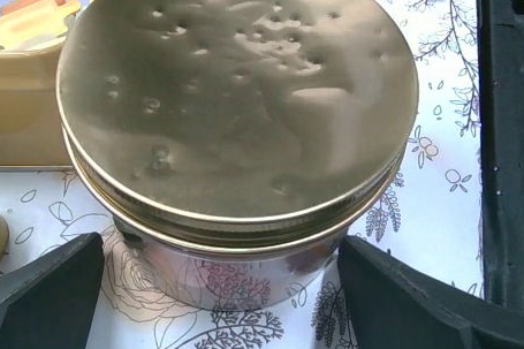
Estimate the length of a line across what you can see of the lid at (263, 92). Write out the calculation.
Actual span ≈ 7.7 cm
Edges: (57, 80), (416, 102)
Apparent span = sqrt((416 - 57)^2 + (102 - 80)^2) = 360 px
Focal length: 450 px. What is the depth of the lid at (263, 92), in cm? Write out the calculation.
Distance = focal length * actual span / apparent span = 450 * 7.7 / 360 = 9.6 cm
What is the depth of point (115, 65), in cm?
10.0
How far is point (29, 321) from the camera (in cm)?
9.5
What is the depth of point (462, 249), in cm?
15.4
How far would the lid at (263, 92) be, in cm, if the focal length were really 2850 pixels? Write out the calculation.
Distance = focal length * actual span / apparent span = 2850 * 7.7 / 360 = 61.0 cm
